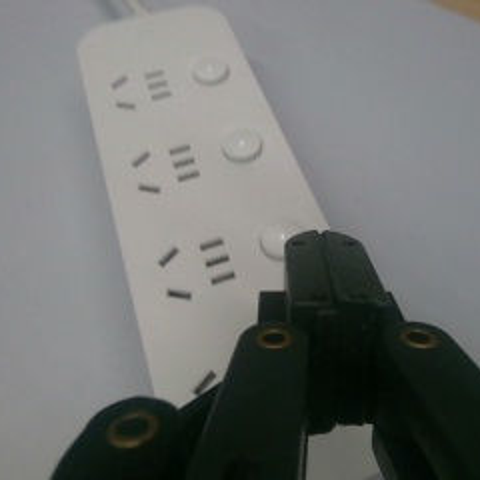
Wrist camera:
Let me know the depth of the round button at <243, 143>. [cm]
Roughly 16.0cm.
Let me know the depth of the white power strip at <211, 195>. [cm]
Roughly 15.0cm.
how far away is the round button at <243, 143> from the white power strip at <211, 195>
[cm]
Roughly 2.4cm.
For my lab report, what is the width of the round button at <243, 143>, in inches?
Roughly 0.5in.
